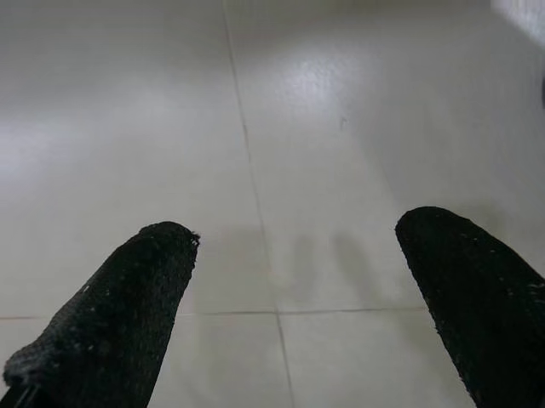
Q: Let me know the depth of the point at (188, 246). Use a full sentence.
A: The camera is separated from the point at (188, 246) by 96 millimeters.
Q: please estimate depth for the point at (335, 327)
Use a full sentence.
A: The point at (335, 327) is at a depth of 345 millimeters.
Q: which one closer to camera, the point at (265, 51) or the point at (457, 261)? Use a full sentence.
A: Of the two, the point at (265, 51) and the point at (457, 261), the one nearest the camera is the point at (457, 261).
Q: Compute the norm of the vector from the point at (359, 303) to the point at (265, 51). Use a full sentence.
A: The actual distance between the point at (359, 303) and the point at (265, 51) is close to 242 millimeters.
